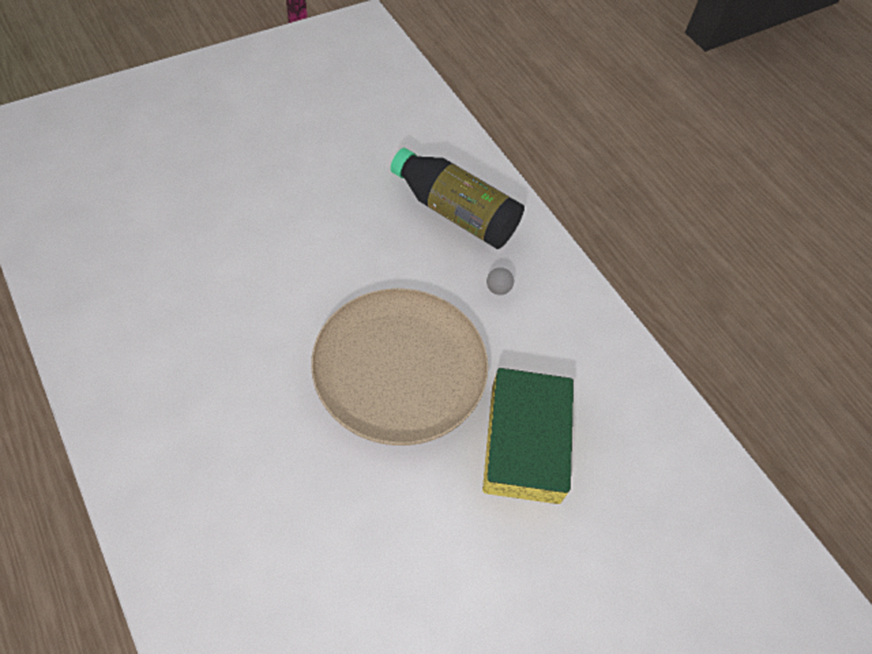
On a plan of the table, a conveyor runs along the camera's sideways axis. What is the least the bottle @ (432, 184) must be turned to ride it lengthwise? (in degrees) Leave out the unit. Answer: 36
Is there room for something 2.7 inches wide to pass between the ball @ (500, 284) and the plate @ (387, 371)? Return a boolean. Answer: False
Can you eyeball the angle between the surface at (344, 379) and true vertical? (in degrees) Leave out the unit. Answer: 90
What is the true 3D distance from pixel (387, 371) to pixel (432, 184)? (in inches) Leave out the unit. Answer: 8.0
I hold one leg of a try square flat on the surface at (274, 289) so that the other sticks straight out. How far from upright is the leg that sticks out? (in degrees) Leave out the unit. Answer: 0
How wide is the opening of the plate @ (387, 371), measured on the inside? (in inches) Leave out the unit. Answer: 6.2
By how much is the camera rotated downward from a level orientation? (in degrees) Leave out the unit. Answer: 58
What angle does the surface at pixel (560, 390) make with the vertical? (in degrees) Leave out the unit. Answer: 90
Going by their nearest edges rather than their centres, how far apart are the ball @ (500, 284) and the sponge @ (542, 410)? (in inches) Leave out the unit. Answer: 3.8
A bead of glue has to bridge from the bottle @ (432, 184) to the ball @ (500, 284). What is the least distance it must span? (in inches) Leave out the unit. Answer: 1.0
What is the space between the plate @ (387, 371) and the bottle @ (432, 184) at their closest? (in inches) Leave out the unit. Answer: 3.4
